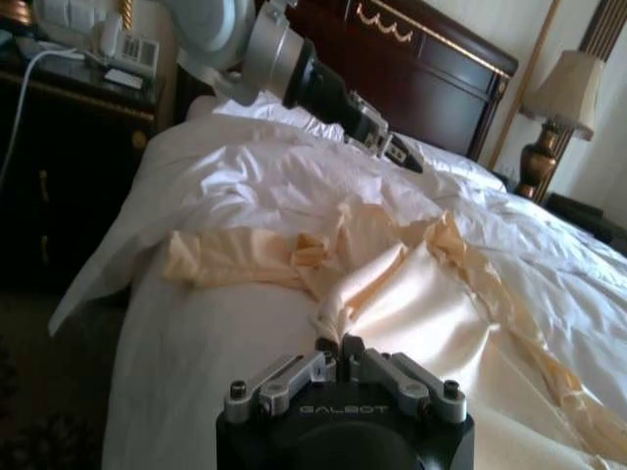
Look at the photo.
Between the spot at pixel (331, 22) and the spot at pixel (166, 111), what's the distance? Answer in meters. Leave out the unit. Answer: 0.865
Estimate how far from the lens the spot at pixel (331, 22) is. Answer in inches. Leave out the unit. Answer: 63.0
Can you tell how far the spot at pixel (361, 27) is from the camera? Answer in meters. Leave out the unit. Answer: 1.654
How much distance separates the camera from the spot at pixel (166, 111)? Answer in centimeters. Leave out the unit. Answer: 138.0
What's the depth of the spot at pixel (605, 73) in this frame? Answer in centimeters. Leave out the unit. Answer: 237.3
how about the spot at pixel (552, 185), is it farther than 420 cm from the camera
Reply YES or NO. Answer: NO
